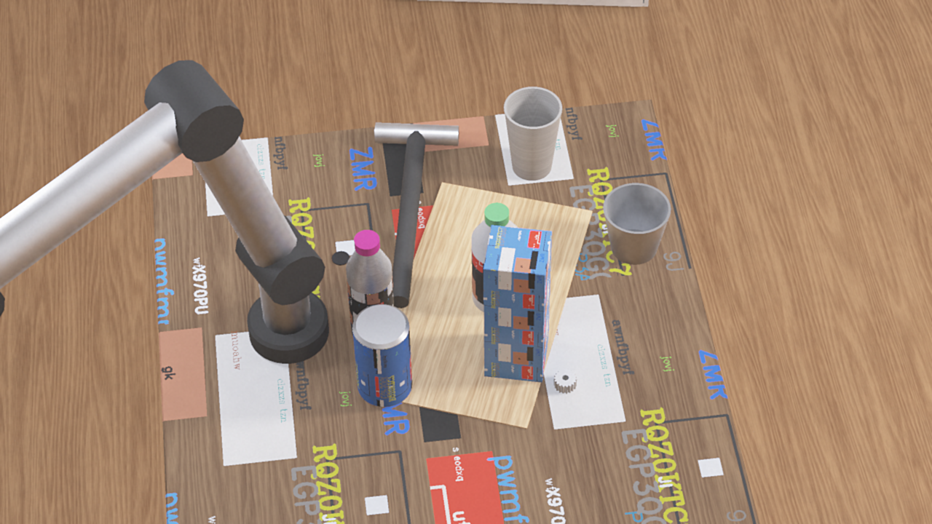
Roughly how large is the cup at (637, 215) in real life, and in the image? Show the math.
Physical span ≈ 10.2 cm
Edges: (637, 183), (637, 264)
Span in pixels = 264 - 183 = 81 px
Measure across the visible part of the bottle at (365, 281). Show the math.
Physical span ≈ 5.3 cm
Edges: (347, 283), (392, 279)
Span in pixels = √((392 - 347)² + (283 - 279)²) = 45 px
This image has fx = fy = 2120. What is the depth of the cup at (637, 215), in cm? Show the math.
Depth = focal length · physical span / span in pixels = 2120 · 10.2 / 81 = 267.0 cm
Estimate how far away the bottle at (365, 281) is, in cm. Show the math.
Depth = focal length · physical span / span in pixels = 2120 · 5.3 / 45 = 249.7 cm
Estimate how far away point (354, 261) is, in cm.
249.5
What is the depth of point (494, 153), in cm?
279.7
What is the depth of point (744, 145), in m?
3.919
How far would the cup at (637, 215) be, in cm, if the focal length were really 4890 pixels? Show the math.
Depth = focal length · physical span / span in pixels = 4890 · 10.2 / 81 = 615.8 cm
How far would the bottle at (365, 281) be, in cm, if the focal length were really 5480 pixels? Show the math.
Depth = focal length · physical span / span in pixels = 5480 · 5.3 / 45 = 645.4 cm
